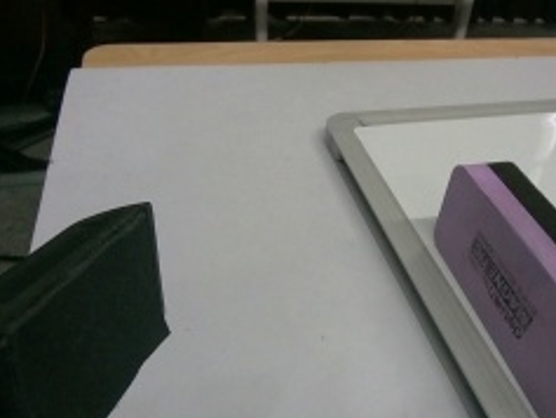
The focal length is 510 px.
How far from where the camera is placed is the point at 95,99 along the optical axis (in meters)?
0.38

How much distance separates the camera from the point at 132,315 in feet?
0.27

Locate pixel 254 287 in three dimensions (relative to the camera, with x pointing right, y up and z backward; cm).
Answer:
(-1.0, -3.6, -24.1)

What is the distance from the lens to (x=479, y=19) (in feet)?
7.26

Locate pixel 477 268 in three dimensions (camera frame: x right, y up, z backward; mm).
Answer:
(87, -26, -212)

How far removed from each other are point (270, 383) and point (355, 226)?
0.335 ft

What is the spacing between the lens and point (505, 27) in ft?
7.29

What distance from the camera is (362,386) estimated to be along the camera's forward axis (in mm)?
200

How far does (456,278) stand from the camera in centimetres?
23.1

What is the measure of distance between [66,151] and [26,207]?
108.6cm

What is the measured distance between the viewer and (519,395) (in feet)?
0.61

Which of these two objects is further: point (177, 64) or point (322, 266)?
point (177, 64)

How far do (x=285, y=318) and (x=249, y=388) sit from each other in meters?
0.04

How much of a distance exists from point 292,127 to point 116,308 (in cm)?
28.6

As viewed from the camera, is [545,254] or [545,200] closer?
[545,254]

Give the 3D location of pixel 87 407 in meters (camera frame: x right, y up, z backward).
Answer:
(-0.025, -0.026, -0.072)

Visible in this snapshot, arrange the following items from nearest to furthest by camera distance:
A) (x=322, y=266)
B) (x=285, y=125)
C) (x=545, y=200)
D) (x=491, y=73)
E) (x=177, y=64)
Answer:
1. (x=545, y=200)
2. (x=322, y=266)
3. (x=285, y=125)
4. (x=491, y=73)
5. (x=177, y=64)

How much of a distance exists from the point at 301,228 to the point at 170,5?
1.67m

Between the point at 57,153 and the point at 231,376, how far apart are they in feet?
0.64

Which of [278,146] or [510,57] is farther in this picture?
[510,57]

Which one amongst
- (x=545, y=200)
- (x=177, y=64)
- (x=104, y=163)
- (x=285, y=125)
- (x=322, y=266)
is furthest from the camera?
(x=177, y=64)

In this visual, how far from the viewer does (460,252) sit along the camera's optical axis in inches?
8.89

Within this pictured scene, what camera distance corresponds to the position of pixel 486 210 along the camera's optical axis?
0.666 ft
